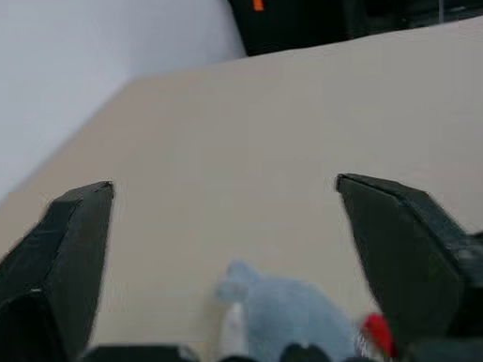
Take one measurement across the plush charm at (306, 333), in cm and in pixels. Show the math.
Physical size ≈ 6.2 cm
Edges: (229, 309), (354, 348)
Size in pixels = √((354 − 229)² + (348 − 309)²) = 131 px
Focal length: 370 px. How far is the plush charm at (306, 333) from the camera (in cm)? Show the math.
Depth = focal length × physical size / size in pixels = 370 × 6.2 / 131 = 17.5 cm
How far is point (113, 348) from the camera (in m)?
0.053
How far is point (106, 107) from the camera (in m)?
0.705
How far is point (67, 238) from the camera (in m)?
0.070
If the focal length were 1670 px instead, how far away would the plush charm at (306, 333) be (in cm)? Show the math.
Depth = focal length × physical size / size in pixels = 1670 × 6.2 / 131 = 79.0 cm
